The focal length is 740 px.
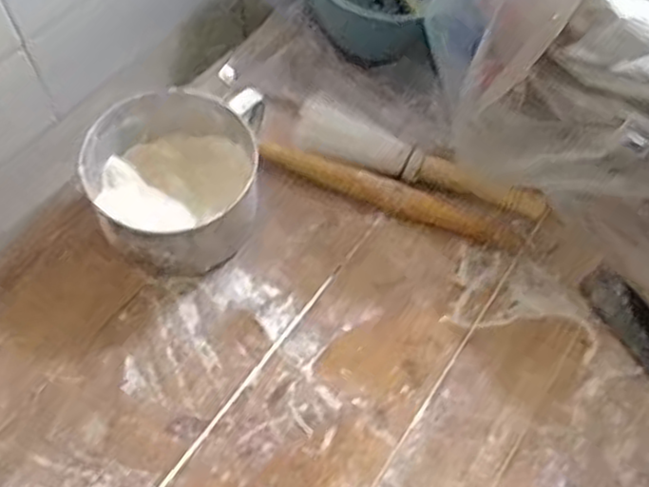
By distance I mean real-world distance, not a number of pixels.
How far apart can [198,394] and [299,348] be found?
0.091 metres

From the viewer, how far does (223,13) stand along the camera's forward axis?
36.44 inches

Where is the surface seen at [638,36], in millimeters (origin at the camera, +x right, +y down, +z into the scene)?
(238, -157, 534)

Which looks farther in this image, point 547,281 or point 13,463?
point 547,281

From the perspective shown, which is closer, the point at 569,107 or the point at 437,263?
the point at 569,107

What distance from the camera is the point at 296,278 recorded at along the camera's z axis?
0.683m

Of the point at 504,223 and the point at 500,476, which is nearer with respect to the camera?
the point at 500,476

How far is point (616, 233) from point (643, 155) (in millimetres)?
149

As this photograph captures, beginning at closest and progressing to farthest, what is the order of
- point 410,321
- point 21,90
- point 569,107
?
point 569,107
point 410,321
point 21,90

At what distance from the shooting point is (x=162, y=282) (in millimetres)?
685

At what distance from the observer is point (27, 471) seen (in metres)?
0.602

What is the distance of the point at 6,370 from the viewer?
64.0 cm

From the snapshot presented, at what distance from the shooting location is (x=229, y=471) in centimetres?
59.8

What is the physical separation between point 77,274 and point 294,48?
31.8 centimetres

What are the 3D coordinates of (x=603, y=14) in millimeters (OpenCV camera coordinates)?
(218, -178, 551)

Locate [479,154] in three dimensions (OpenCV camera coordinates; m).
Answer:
(0.137, -0.078, 0.640)

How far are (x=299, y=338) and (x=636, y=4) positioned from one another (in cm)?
39.2

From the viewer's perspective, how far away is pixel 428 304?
664 mm

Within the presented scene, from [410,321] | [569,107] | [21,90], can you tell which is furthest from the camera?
[21,90]

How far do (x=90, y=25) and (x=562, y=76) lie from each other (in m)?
0.510

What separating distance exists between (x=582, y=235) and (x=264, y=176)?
0.309 metres

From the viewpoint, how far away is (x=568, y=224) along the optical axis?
68.9cm

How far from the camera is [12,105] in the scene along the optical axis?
75.6cm
